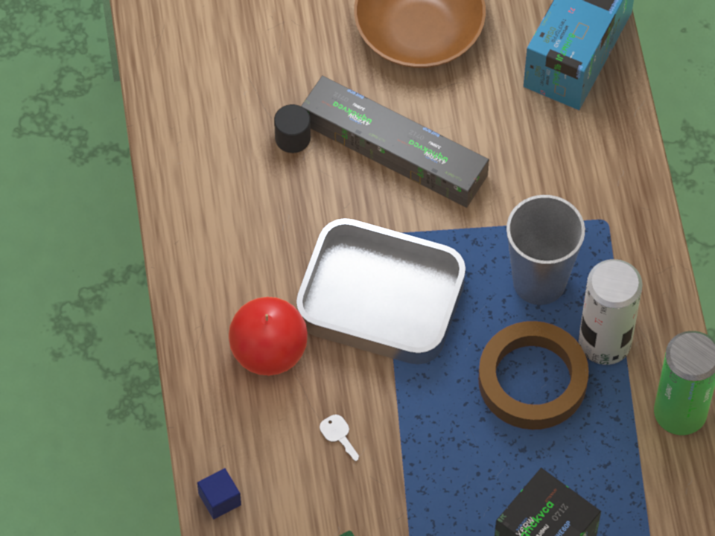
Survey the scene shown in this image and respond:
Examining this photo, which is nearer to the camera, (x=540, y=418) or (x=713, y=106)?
(x=540, y=418)

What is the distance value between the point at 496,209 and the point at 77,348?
2.598 feet

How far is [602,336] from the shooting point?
9.409ft

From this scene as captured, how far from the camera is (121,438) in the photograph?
3.556 metres

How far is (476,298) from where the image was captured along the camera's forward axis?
9.715 feet

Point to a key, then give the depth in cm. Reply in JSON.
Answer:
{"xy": [338, 433], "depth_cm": 289.0}

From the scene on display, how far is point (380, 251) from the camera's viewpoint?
117.44 inches

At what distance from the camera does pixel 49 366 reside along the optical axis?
3601 millimetres

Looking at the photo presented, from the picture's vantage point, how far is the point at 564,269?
288.3cm

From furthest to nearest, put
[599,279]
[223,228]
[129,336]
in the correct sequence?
[129,336] → [223,228] → [599,279]

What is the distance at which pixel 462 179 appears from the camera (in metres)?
2.987

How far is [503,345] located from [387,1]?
431 millimetres

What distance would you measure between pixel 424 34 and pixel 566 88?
0.561 feet

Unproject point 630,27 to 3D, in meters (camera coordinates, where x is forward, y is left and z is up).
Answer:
(3.113, -0.290, 0.256)

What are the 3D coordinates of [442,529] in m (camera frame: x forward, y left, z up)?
(2.844, -0.083, -0.254)

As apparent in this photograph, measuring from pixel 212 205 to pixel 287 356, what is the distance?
219mm

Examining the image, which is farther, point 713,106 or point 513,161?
point 713,106

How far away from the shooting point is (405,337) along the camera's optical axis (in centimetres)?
293.7
